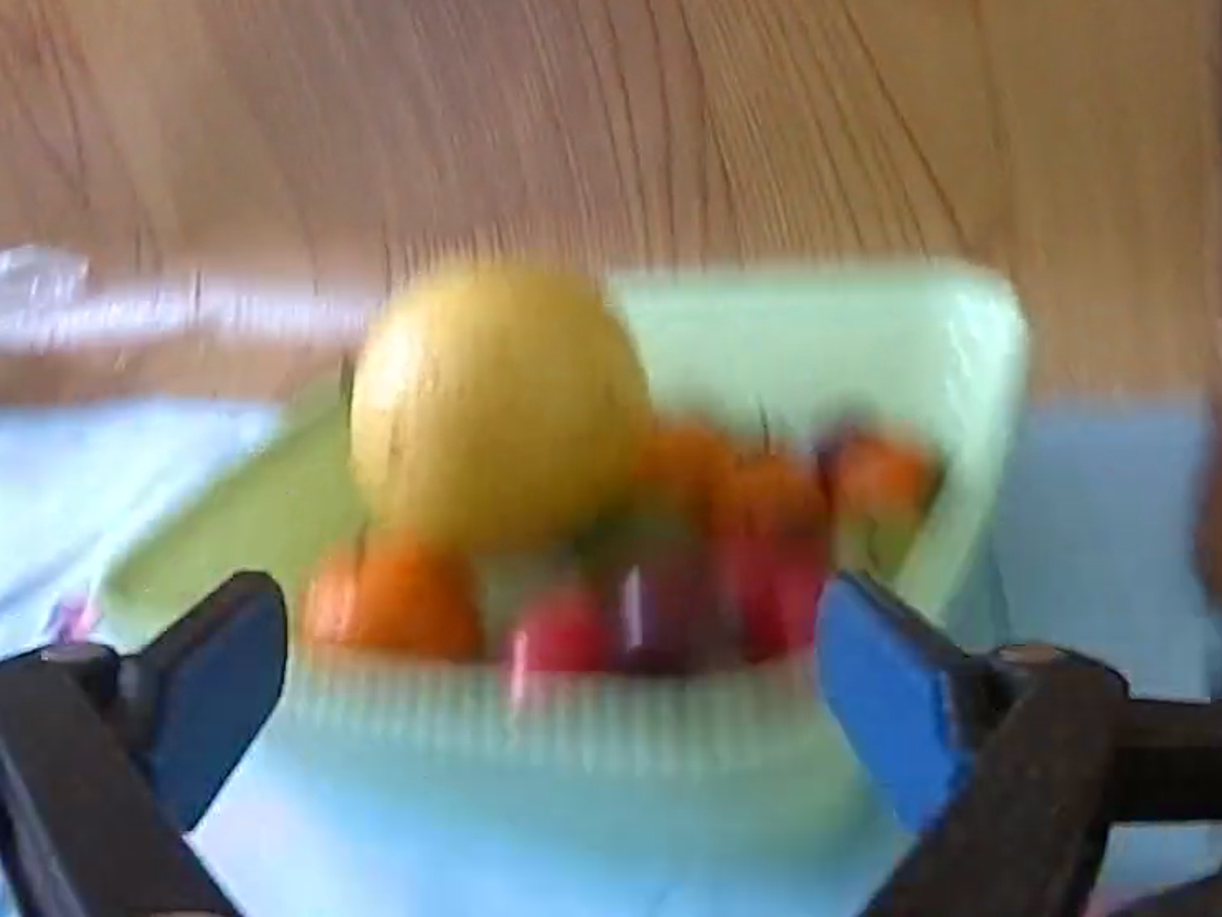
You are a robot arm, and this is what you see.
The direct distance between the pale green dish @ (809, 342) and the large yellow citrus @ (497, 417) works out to 9.9 centimetres.
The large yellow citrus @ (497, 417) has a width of 7.0 centimetres.
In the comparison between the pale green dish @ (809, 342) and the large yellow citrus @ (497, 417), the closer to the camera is the large yellow citrus.
